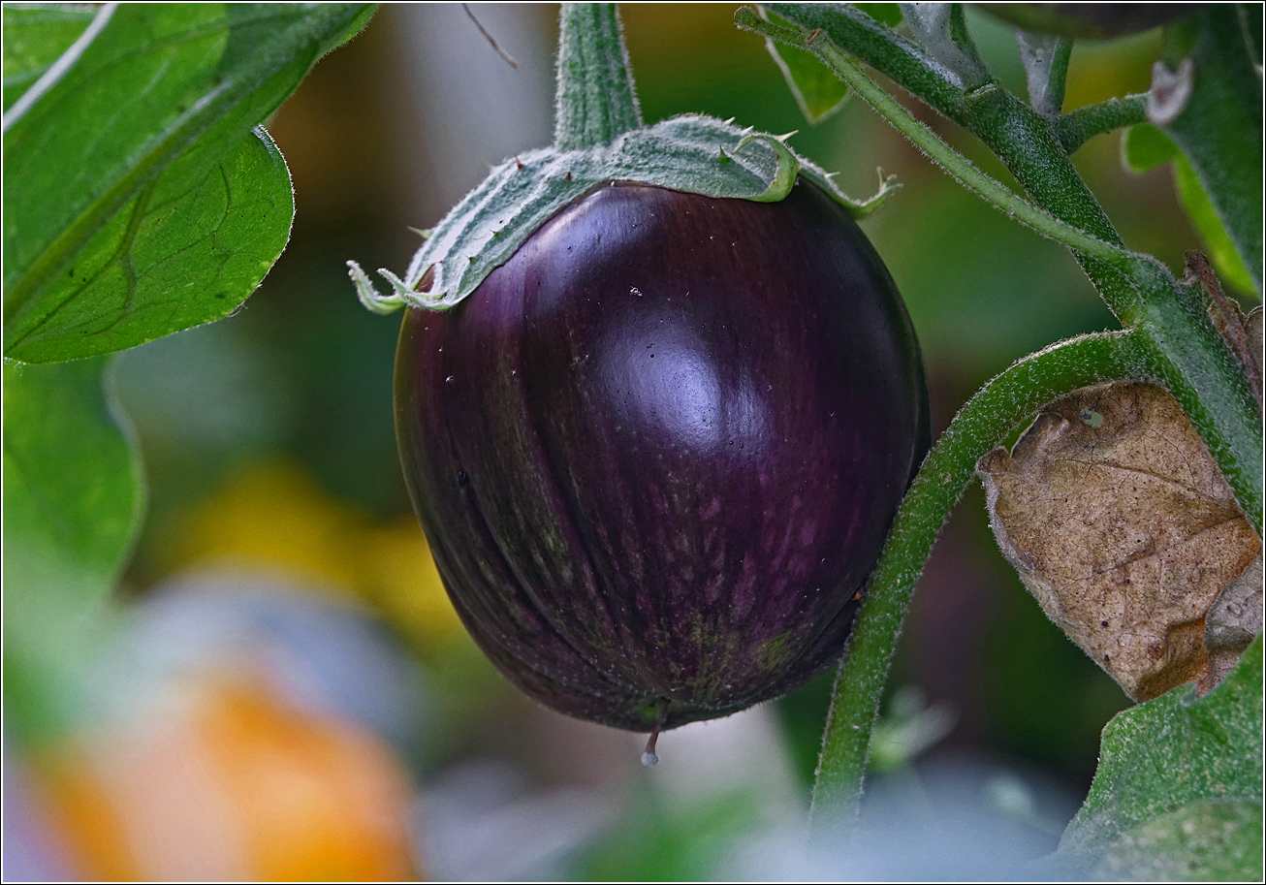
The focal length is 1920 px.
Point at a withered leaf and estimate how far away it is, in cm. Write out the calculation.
Pixel: (1126, 536)
Opposite edges: (1051, 404), (1213, 682)
Size in pixels = sqrt((1213 - 1051)**2 + (682 - 404)**2) = 322 px
Real size ~ 5.7 cm
Distance from the camera = focal length * real size / size in pixels = 1920 * 5.7 / 322 = 34.0 cm
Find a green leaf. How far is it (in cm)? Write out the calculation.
Pixel: (170, 257)
Opposite edges: (15, 359), (289, 173)
Size in pixels = sqrt((289 - 15)**2 + (359 - 173)**2) = 331 px
Real size ~ 6.3 cm
Distance from the camera = focal length * real size / size in pixels = 1920 * 6.3 / 331 = 36.5 cm
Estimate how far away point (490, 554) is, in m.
0.360
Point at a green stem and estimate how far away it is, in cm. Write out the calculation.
Pixel: (923, 533)
Opposite edges: (813, 818), (1083, 335)
Size in pixels = sqrt((1083 - 813)**2 + (818 - 335)**2) = 553 px
Real size ~ 9.9 cm
Distance from the camera = focal length * real size / size in pixels = 1920 * 9.9 / 553 = 34.4 cm
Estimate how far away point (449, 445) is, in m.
0.352
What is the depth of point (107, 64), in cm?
29.6
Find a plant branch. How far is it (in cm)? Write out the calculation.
Pixel: (1100, 263)
Opposite edges: (789, 4), (1260, 532)
Size in pixels = sqrt((1260 - 789)**2 + (532 - 4)**2) = 708 px
Real size ~ 11.7 cm
Distance from the camera = focal length * real size / size in pixels = 1920 * 11.7 / 708 = 31.7 cm
